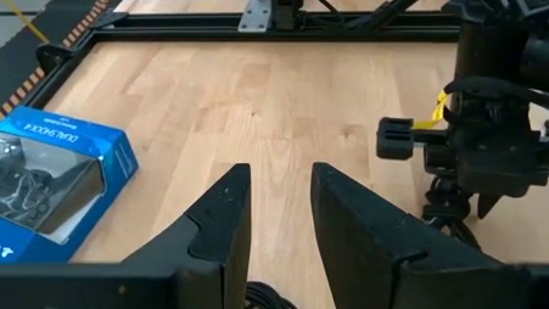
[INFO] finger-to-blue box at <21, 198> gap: 380 mm
